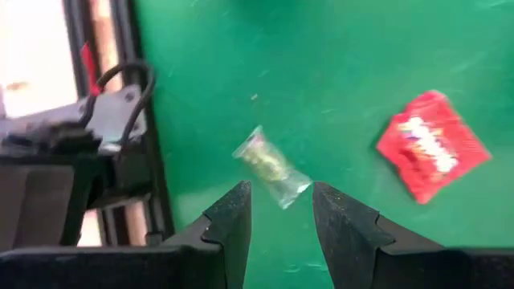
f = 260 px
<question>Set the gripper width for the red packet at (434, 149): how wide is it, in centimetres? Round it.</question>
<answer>7 cm</answer>
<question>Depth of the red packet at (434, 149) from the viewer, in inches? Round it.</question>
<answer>9 in</answer>
